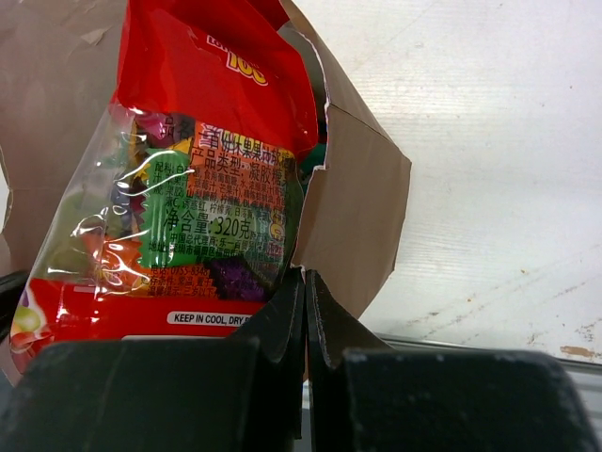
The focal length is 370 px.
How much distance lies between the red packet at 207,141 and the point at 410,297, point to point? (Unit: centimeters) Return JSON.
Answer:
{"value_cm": 32.5}
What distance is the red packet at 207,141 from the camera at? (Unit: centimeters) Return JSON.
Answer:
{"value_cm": 12.1}
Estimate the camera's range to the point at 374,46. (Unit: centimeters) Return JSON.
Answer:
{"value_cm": 35.6}
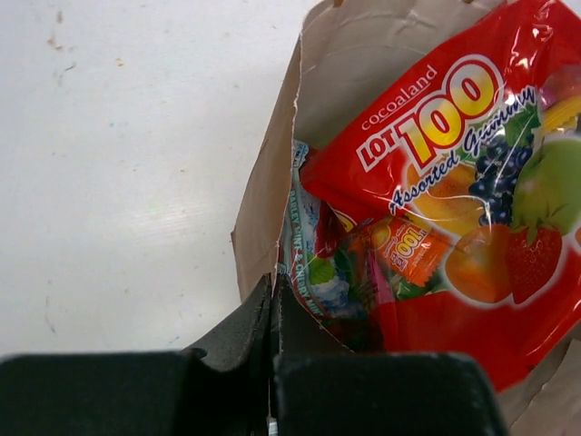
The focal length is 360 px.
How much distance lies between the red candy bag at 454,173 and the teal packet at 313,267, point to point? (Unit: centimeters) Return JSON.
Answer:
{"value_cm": 8.7}
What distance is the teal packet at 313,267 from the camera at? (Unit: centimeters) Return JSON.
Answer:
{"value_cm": 19.7}
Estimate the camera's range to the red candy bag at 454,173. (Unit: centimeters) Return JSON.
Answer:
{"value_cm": 16.7}
